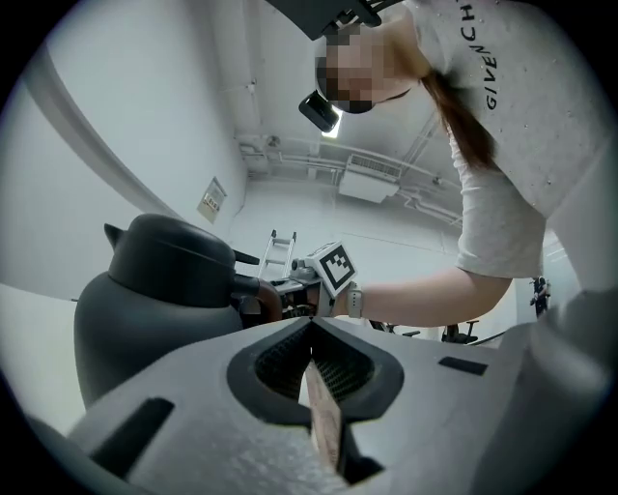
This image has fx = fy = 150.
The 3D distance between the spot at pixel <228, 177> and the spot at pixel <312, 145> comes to 1.5 meters.
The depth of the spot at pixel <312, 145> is 2.1 meters.
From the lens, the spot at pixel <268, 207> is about 2.6 meters away.
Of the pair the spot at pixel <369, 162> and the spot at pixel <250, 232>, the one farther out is the spot at pixel <250, 232>.
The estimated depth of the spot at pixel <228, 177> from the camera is 2.0 meters.
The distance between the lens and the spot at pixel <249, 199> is 2.7 meters.
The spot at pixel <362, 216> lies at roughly 2.7 meters from the camera.
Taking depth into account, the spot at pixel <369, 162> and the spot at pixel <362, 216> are 1.0 meters apart.
